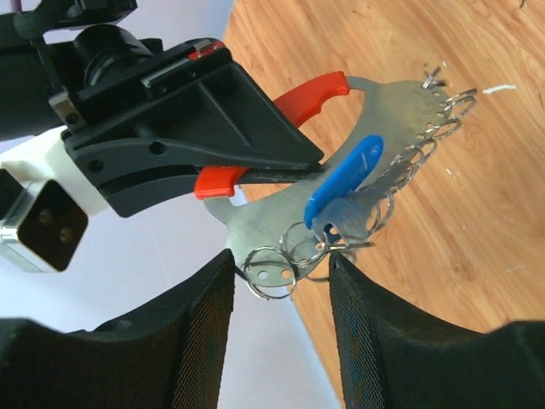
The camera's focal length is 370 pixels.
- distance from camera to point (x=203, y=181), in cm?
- 18.4 cm.
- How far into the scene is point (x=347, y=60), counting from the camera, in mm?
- About 550 mm from the camera.
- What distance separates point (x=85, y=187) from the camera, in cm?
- Point (x=85, y=187) sits about 21.6 cm away.
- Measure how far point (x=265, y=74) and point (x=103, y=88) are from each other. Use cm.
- That's roughly 59.5 cm.
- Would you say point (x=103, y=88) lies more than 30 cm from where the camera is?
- no
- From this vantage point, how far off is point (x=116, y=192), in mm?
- 202 mm or so.
